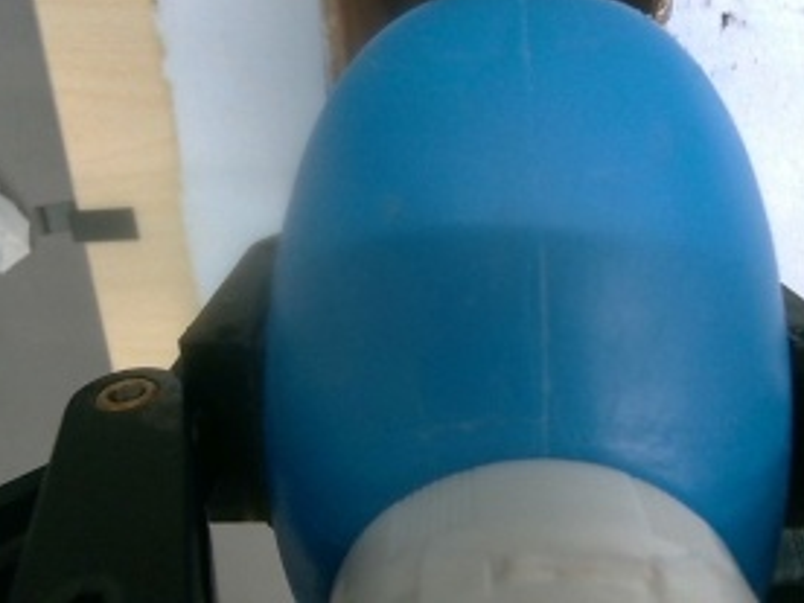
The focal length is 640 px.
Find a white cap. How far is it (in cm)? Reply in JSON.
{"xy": [528, 531], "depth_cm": 5.3}
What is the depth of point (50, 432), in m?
1.26
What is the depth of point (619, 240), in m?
0.07
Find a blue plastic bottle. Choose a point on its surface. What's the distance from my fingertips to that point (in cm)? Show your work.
Where the fingertips would meet: pixel (476, 295), depth ≈ 11.4 cm
Blue plastic bottle: pixel (528, 304), depth ≈ 6.4 cm
Forward = object depth − fingertip depth = 6.4 − 11.4 = -5.0 cm
Right of the fingertips ≈ 0.1 cm
Down from the fingertips ≈ -0.2 cm
Straight-line distance = √(forward² + right² + down²) = √((-5.0)² + 0.1² + (-0.2)²) = 5.0 cm
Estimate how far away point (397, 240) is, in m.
0.07
